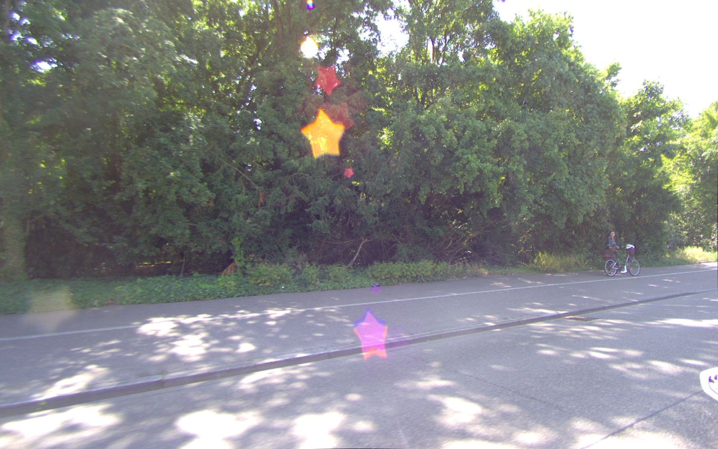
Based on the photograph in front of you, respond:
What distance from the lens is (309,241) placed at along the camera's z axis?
41.8ft

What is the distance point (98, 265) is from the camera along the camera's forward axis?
10.5 meters

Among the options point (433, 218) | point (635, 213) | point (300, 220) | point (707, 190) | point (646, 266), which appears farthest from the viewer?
point (707, 190)

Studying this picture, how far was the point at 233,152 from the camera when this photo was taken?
10.7 metres

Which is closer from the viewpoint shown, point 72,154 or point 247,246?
point 72,154

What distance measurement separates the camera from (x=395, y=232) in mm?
14244

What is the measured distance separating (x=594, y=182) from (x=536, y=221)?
278 centimetres

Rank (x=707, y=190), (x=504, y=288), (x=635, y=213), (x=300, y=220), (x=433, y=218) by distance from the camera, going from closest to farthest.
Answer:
(x=504, y=288) < (x=300, y=220) < (x=433, y=218) < (x=635, y=213) < (x=707, y=190)

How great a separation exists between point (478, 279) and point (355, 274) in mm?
4076

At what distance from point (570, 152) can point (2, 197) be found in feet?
60.2

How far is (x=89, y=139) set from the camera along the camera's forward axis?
9.40 meters

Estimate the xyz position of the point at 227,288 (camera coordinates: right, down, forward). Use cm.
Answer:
(-311, 137, 857)

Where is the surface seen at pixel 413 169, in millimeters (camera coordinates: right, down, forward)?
(1721, -1855, 12354)

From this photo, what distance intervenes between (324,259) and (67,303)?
32.8 ft

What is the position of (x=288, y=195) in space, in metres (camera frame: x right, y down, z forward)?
(-2.13, -0.87, 10.66)

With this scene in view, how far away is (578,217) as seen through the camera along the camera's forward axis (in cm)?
1541

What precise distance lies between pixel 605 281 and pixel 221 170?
12.5 meters

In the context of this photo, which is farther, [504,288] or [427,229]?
[427,229]

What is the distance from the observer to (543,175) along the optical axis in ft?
51.1

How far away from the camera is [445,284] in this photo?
433 inches

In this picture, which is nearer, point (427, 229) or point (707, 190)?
point (427, 229)

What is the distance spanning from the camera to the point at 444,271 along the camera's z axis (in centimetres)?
1242

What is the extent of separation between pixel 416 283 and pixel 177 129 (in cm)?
756
